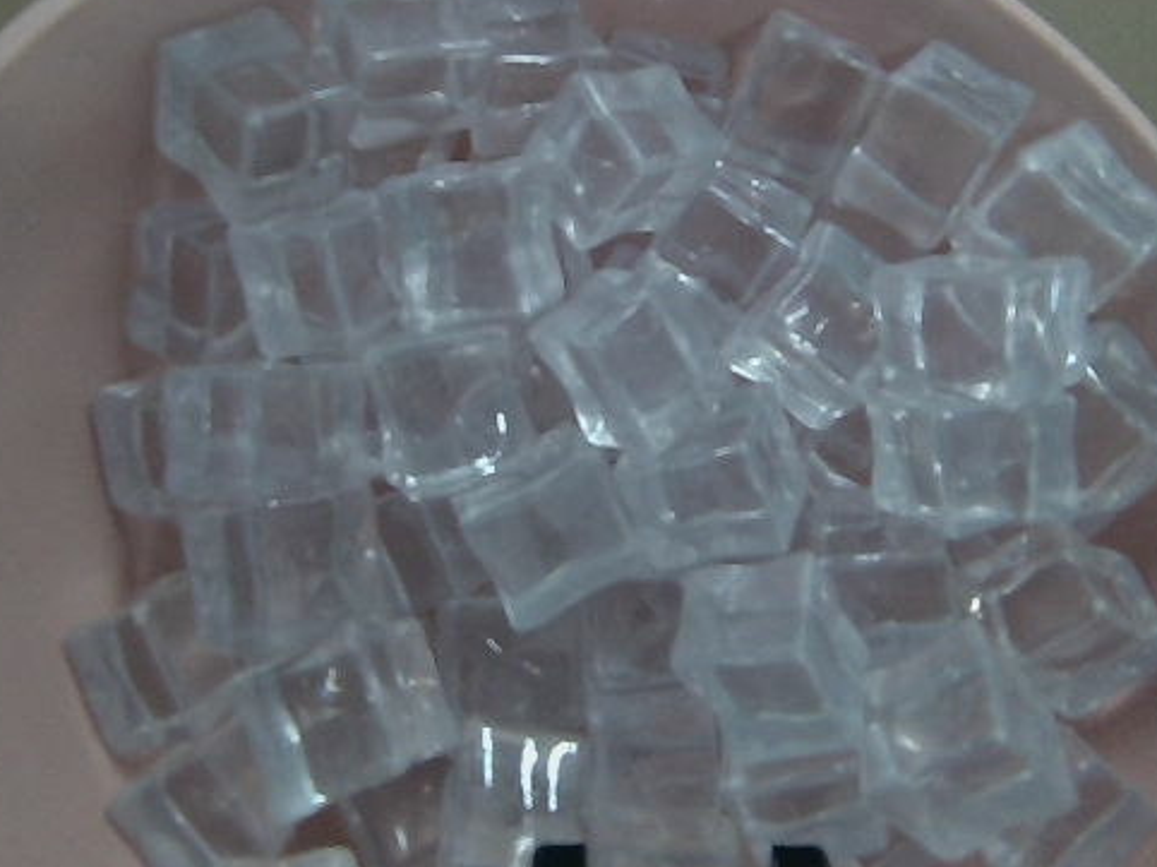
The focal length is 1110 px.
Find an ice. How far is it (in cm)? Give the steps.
Pixel: (944, 114)
Endpoints: (886, 222), (976, 61)
Size in the image = sqrt((976 - 886)^2 + (222 - 61)^2) = 184 px
True size: about 3.0 cm
Distance = focal length * true size / size in the image = 1110 * 3.0 / 184 = 18.1 cm
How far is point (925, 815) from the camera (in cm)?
15.8
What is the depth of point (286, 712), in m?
0.165
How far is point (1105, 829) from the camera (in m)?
0.163
